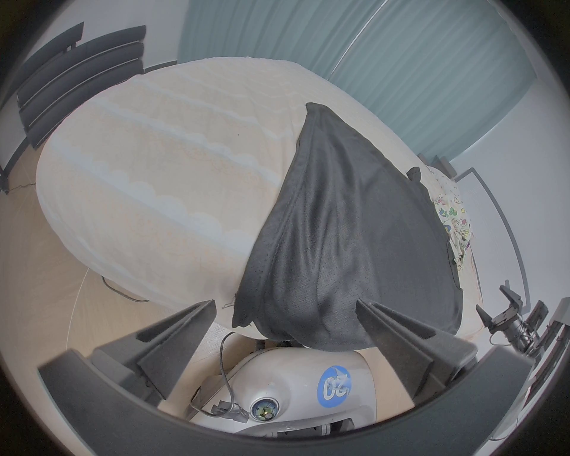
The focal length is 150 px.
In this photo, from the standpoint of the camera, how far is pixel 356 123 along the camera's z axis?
1.401 ft

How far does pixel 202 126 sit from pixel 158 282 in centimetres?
16.0

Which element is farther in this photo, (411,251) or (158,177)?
(411,251)

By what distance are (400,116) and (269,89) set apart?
66.06 inches

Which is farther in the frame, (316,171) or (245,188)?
(316,171)

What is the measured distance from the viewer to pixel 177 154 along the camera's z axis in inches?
4.43

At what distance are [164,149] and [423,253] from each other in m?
0.41

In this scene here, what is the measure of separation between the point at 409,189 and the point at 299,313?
0.43 m

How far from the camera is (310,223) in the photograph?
0.13m

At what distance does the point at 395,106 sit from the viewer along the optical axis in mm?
1037

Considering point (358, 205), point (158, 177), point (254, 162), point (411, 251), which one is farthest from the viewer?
point (411, 251)

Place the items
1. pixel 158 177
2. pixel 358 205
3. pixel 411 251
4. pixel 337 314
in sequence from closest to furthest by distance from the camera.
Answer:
pixel 158 177 < pixel 337 314 < pixel 358 205 < pixel 411 251

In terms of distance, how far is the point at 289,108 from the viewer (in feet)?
0.80

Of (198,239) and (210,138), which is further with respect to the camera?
(210,138)

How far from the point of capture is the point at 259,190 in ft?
0.44

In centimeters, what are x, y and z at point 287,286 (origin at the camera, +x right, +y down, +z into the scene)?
(0.3, 4.3, 10.9)

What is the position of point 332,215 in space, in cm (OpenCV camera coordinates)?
(4.7, -1.2, 14.6)

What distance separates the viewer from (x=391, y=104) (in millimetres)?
1041

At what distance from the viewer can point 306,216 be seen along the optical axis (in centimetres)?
13.2

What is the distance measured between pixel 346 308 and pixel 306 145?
186 mm

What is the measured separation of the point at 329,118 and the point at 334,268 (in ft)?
0.97

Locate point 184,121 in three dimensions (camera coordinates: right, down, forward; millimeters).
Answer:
(-111, -119, 133)

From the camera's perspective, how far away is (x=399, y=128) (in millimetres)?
1207
